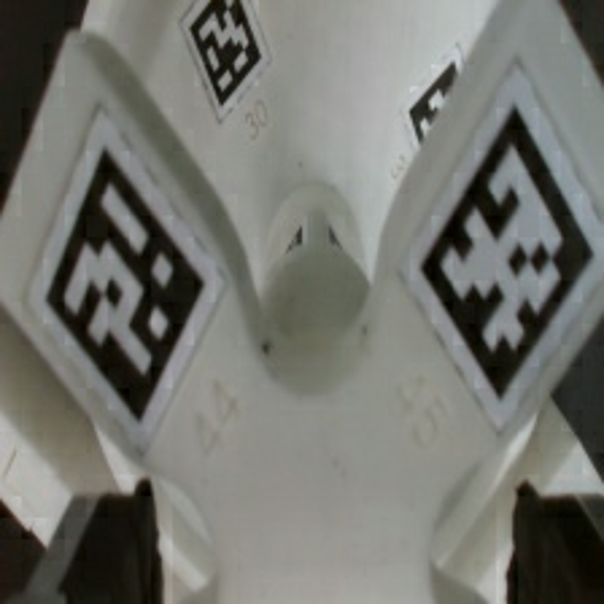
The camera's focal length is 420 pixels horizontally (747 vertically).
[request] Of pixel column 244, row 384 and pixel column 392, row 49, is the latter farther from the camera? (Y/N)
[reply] Y.
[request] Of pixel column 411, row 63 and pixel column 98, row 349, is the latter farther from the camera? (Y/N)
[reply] N.
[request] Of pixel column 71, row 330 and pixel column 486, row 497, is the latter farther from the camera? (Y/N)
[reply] Y.
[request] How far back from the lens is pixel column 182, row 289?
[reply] The estimated depth of pixel column 182, row 289 from the camera is 2.8in.
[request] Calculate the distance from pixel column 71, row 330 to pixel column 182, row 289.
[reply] Pixel column 71, row 330 and pixel column 182, row 289 sit about 0.7in from each other.
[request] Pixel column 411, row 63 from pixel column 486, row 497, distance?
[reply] The straight-line distance between pixel column 411, row 63 and pixel column 486, row 497 is 4.5in.
